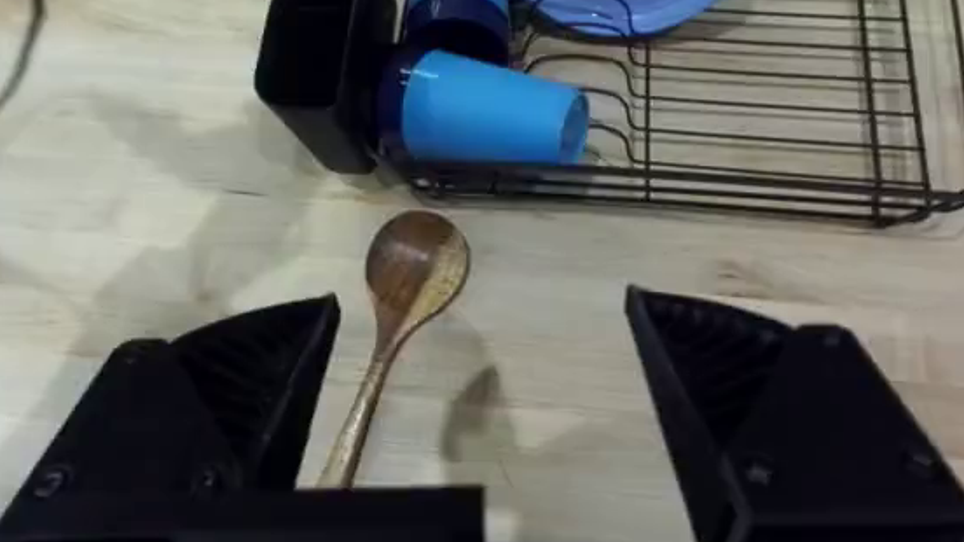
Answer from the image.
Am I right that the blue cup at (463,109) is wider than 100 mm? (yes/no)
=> No.
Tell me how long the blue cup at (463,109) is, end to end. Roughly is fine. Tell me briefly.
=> Estimated 132 mm.
